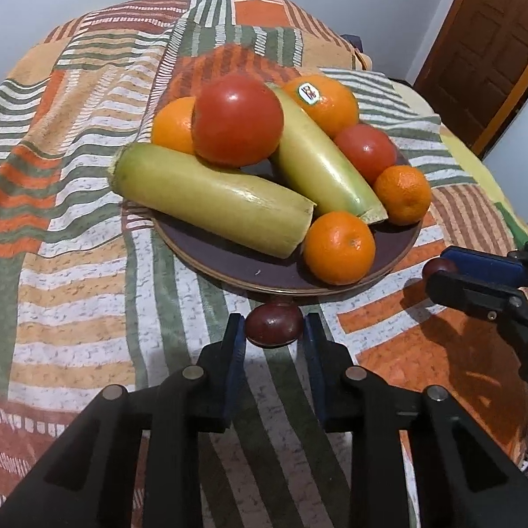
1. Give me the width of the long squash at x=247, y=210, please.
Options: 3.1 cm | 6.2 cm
3.1 cm
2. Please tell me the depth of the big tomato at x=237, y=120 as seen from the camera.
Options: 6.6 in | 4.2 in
4.2 in
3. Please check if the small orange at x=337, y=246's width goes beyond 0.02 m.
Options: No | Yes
Yes
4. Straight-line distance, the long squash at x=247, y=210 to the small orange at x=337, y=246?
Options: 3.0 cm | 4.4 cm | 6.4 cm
4.4 cm
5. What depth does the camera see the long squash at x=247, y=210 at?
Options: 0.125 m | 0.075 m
0.125 m
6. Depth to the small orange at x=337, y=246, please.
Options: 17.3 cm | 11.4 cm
11.4 cm
